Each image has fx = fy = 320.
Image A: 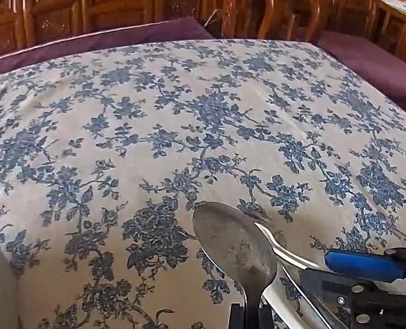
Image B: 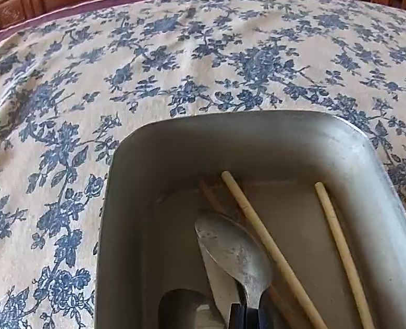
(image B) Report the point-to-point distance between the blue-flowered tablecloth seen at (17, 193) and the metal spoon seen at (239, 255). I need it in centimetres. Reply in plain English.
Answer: Straight-line distance, the blue-flowered tablecloth seen at (17, 193) to the metal spoon seen at (239, 255): 17.2 cm.
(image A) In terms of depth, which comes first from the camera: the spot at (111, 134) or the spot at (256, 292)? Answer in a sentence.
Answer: Between the spot at (111, 134) and the spot at (256, 292), the lens is nearest to the spot at (256, 292).
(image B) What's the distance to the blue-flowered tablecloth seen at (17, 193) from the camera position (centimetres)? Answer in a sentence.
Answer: Seen from the camera, the blue-flowered tablecloth seen at (17, 193) lies at a depth of 21.0 cm.
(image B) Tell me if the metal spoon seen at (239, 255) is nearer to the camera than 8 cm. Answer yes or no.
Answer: No
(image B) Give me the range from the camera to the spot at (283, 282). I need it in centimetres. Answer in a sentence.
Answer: Along the camera's viewing axis, the spot at (283, 282) is 14.4 cm out.
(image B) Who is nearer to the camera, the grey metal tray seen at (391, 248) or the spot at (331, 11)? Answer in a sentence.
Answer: Measured from the camera, the closer of the grey metal tray seen at (391, 248) and the spot at (331, 11) is the grey metal tray seen at (391, 248).
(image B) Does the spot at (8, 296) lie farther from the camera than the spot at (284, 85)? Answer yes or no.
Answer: No
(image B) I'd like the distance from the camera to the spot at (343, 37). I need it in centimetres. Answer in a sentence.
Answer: By my estimate, the spot at (343, 37) is 36.0 cm from the camera.
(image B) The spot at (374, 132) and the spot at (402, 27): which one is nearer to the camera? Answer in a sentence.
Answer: Of the spot at (374, 132) and the spot at (402, 27), the lower depth value goes to the spot at (374, 132).
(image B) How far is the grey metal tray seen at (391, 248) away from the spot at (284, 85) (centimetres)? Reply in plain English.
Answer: Straight-line distance, the grey metal tray seen at (391, 248) to the spot at (284, 85): 18.4 cm.
